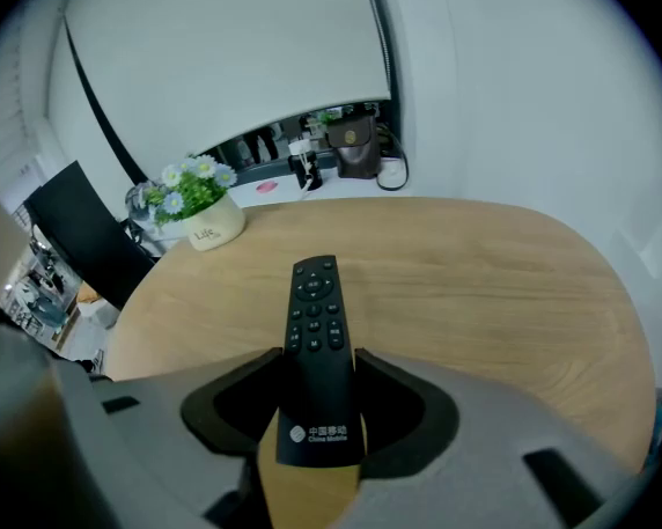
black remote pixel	(317,320)
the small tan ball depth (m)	Not in this picture
